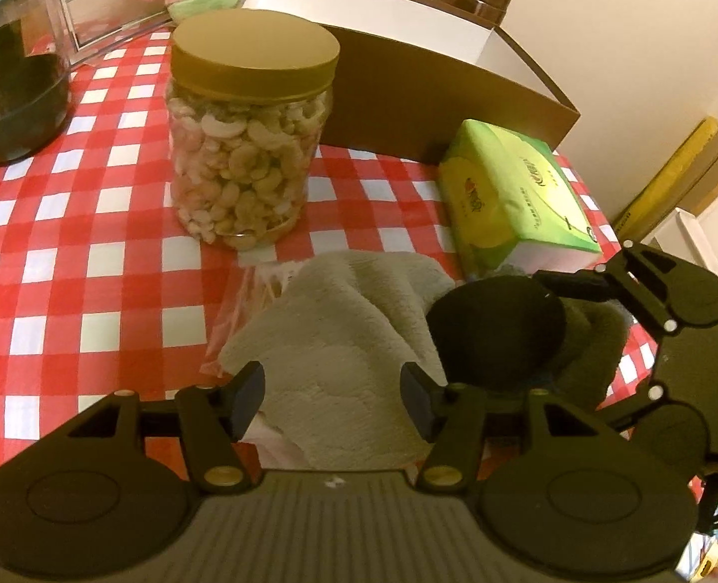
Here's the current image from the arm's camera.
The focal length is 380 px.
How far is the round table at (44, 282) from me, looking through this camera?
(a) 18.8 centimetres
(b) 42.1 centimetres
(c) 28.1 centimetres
(a) 18.8 centimetres
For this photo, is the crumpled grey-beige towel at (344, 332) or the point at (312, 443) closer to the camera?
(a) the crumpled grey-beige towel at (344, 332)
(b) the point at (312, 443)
(b) the point at (312, 443)
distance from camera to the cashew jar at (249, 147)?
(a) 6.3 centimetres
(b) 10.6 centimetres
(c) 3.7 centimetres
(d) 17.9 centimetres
(d) 17.9 centimetres
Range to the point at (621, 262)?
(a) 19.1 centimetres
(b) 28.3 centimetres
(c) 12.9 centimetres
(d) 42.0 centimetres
(a) 19.1 centimetres
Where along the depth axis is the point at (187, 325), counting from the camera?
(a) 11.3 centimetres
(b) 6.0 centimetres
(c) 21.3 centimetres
(c) 21.3 centimetres
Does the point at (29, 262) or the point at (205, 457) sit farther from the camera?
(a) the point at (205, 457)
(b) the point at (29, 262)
(b) the point at (29, 262)
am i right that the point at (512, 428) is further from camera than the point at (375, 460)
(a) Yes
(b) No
(b) No
